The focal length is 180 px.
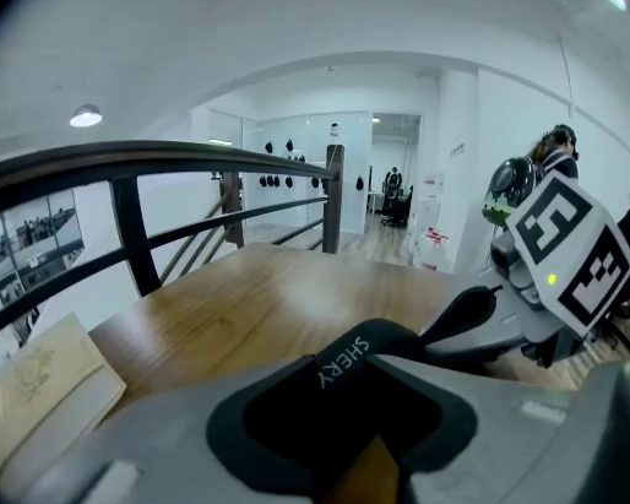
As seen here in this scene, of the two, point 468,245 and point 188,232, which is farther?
point 468,245

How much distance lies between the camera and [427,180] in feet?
7.560

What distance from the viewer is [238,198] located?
2341 millimetres

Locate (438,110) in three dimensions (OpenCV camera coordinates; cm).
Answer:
(203.7, -251.5, 238.3)

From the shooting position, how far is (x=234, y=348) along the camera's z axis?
0.181 meters

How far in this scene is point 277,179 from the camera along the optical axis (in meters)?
3.849

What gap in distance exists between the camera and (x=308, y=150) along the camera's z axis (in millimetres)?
3517

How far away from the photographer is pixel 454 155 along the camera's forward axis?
1.709 meters

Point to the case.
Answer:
(359,372)

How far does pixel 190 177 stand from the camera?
255.4 cm

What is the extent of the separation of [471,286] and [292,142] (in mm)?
4153

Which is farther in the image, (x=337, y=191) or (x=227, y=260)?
(x=337, y=191)

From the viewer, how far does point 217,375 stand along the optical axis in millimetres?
148

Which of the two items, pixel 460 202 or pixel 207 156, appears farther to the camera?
pixel 460 202

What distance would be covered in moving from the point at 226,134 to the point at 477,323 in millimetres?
4280

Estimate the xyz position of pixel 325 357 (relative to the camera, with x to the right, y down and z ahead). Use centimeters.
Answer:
(0.6, 6.8, 10.8)

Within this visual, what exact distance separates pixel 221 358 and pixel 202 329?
0.194ft

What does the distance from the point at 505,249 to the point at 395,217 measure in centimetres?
474.3
